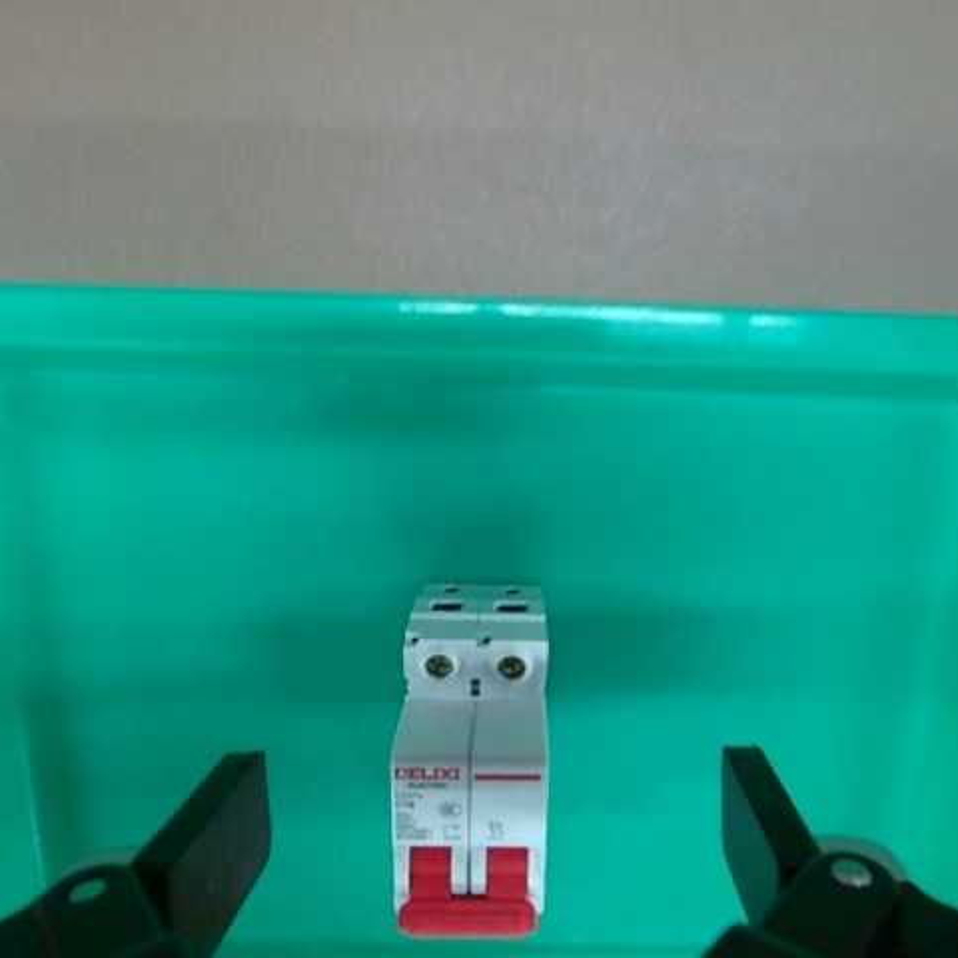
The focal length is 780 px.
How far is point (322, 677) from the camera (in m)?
0.237
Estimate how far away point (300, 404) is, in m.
0.216
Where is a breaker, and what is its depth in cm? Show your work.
Pixel: (472, 743)
Edge pixels: (392, 761), (547, 761)
Size in the image = 547 - 392 = 155 px
True size ≈ 3.5 cm
Depth = focal length · true size / size in the image = 780 · 3.5 / 155 = 17.6 cm
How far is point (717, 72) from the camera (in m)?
0.199
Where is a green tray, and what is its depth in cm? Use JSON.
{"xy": [813, 533], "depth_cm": 23.1}
